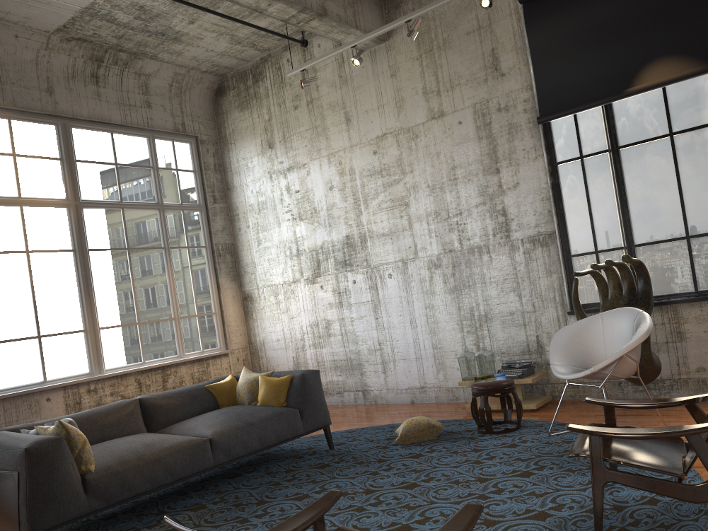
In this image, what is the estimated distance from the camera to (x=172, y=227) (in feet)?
30.5

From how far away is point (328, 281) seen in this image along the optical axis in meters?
8.92

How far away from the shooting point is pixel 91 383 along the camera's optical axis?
25.8 feet

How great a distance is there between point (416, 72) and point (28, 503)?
6.24 meters

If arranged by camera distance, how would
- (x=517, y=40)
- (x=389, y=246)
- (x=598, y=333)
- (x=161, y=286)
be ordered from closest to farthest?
(x=598, y=333) < (x=517, y=40) < (x=389, y=246) < (x=161, y=286)

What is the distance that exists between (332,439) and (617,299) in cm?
324

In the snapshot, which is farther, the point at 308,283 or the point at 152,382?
the point at 308,283

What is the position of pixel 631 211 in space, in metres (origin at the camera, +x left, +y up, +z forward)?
(-2.88, 0.56, 6.52)

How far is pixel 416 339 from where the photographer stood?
806 cm

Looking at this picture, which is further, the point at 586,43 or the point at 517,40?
the point at 517,40

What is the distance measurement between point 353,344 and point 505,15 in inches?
179

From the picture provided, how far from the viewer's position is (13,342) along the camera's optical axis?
7.29 m

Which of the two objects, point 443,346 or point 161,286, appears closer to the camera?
point 443,346

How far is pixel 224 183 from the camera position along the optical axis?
10.1 metres

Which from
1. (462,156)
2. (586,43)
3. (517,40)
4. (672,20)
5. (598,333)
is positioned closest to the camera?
(598,333)

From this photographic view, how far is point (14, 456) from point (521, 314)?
523 cm

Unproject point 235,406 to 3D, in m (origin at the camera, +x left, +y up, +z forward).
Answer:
(1.12, -1.34, 5.91)

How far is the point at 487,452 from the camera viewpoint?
522 centimetres

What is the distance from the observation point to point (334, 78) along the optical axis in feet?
28.5

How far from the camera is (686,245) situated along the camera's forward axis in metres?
6.22

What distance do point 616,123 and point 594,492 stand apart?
4.47m

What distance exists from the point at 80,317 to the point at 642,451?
22.2ft

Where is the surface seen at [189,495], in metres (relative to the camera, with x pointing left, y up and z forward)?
(1.40, -1.96, 5.28)
